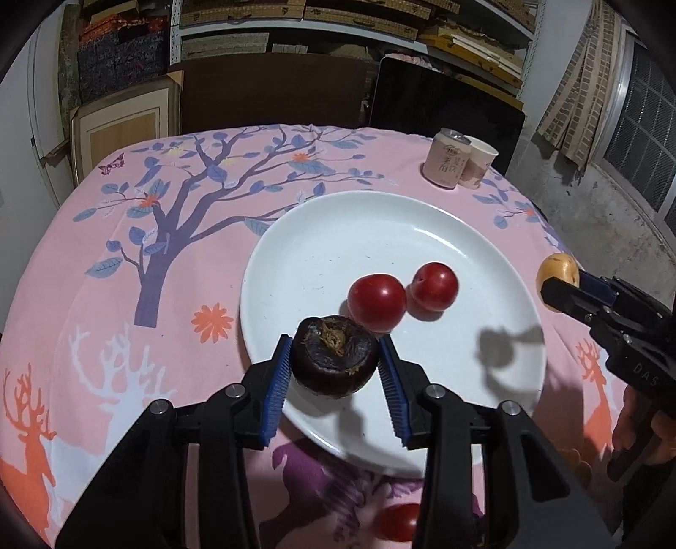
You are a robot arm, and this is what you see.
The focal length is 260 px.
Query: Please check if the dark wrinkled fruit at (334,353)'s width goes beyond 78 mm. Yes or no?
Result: No
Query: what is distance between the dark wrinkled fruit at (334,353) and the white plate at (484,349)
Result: ~157 mm
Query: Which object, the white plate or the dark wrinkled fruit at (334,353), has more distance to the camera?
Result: The white plate
